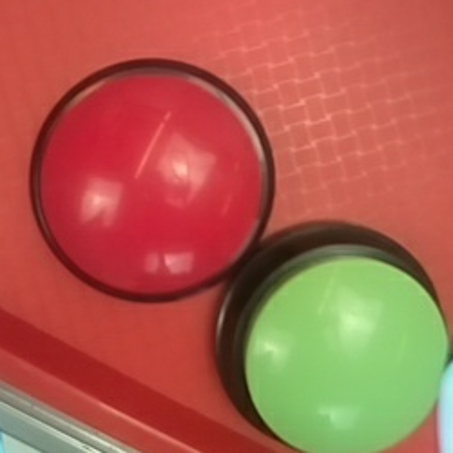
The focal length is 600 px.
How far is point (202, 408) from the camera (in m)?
0.231
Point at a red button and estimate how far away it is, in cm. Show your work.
Pixel: (153, 180)
Edges: (68, 265), (236, 98)
Apparent size = √((236 − 68)² + (265 − 98)²) = 237 px
True size ≈ 7.7 cm
Distance from the camera = focal length × true size ÷ apparent size = 600 × 7.7 ÷ 237 = 19.5 cm
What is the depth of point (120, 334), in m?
0.226
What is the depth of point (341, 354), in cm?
19.5
